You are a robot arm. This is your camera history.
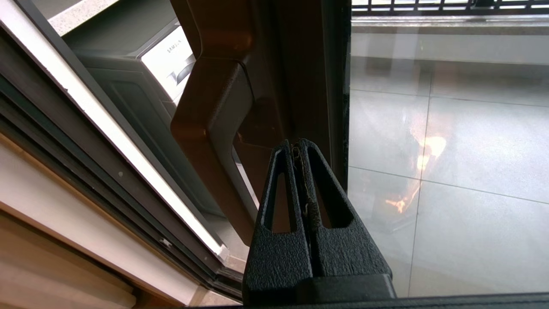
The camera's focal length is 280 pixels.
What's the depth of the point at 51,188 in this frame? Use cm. Approx. 55.5 centimeters.
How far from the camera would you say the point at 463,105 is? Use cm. Approx. 143.0 centimeters.
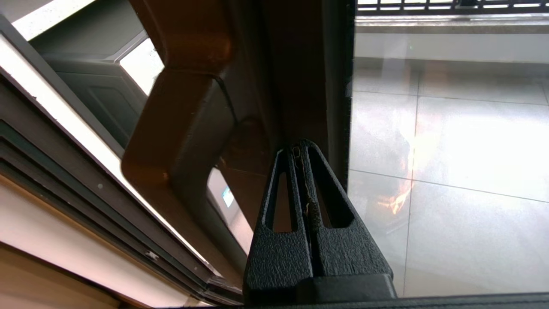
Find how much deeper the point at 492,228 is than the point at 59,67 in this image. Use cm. Approx. 29.4 centimeters.
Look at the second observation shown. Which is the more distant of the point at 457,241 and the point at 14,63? The point at 457,241.
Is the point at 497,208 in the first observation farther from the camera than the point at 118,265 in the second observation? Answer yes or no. Yes.
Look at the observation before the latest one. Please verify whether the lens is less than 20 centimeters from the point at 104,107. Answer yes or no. No.
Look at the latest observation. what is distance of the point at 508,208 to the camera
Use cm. Approx. 104.7 centimeters.
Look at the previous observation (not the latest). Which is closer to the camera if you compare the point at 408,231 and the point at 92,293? The point at 92,293.
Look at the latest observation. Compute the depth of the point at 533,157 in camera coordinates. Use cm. Approx. 116.1 centimeters.
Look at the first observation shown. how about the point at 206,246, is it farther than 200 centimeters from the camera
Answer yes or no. No.
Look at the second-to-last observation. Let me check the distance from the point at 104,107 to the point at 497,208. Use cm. Approx. 138.0 centimeters.
